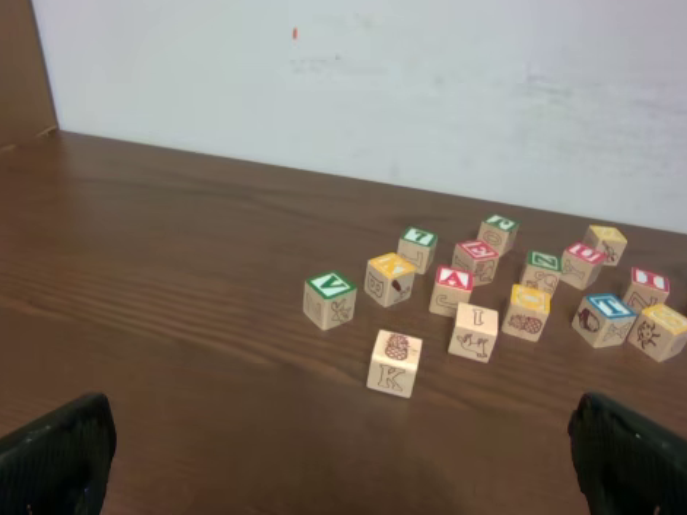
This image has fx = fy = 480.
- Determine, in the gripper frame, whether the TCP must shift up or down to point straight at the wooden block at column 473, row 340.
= down
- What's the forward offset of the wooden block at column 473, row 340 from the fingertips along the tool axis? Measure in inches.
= 8.3
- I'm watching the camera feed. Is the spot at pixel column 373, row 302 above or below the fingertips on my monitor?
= above
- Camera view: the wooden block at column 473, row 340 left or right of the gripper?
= right
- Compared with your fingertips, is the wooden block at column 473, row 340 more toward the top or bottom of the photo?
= top
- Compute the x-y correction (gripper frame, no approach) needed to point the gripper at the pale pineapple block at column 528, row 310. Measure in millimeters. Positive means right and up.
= [147, -129]
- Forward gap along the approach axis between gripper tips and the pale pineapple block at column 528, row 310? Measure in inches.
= 9.4
